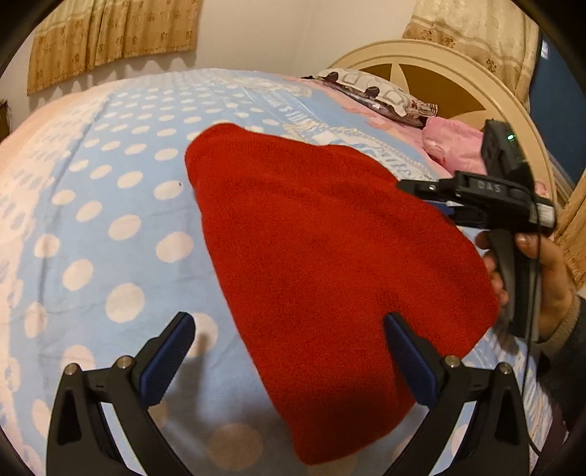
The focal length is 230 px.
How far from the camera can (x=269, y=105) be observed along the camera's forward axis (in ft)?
1.41

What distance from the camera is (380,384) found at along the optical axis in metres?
0.09

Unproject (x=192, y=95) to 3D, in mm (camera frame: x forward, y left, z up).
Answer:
(411, 228, 376)

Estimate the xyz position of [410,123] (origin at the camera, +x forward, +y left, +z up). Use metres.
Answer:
(0.827, -0.595, 0.612)

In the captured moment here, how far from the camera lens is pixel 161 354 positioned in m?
0.07

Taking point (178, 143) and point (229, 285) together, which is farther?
point (178, 143)

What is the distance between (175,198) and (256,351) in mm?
159

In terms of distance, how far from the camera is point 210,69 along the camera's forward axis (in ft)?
2.59

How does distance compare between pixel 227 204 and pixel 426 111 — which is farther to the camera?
pixel 426 111

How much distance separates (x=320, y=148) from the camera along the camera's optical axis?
211mm

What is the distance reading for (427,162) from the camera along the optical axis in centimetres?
48.4

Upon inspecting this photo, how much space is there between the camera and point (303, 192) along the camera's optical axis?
0.17m

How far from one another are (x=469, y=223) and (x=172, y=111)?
0.52 metres

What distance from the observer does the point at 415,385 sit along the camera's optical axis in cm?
6.8

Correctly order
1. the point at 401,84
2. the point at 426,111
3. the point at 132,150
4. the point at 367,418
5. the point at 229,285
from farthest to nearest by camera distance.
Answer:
the point at 401,84 > the point at 426,111 > the point at 132,150 > the point at 229,285 > the point at 367,418

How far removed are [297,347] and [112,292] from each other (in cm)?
13.2

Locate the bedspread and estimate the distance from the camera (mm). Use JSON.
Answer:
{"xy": [109, 204], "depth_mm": 168}

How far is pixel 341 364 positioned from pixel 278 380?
0.106 ft
